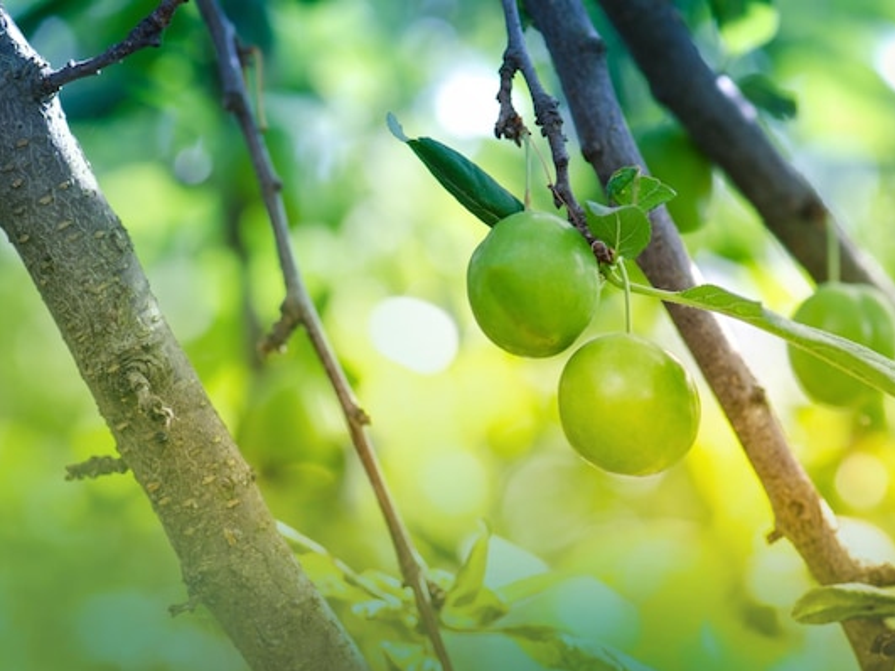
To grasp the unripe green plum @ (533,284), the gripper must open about 2.8 centimetres.
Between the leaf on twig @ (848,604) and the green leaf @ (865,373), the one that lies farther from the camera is the leaf on twig.
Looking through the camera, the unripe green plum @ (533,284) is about 33.2 centimetres away.
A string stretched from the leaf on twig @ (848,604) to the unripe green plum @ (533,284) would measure 11.5 centimetres.
